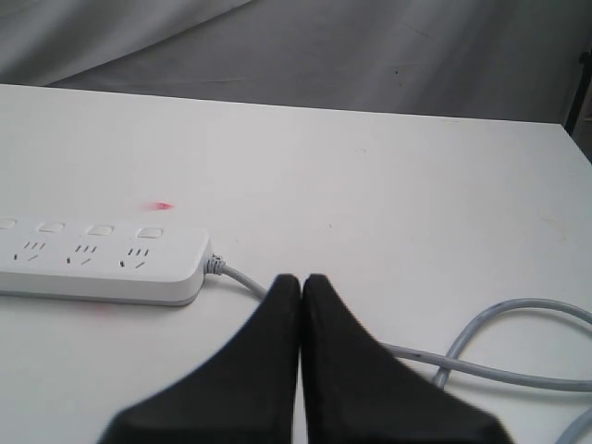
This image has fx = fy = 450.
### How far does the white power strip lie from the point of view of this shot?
about 35.1 cm

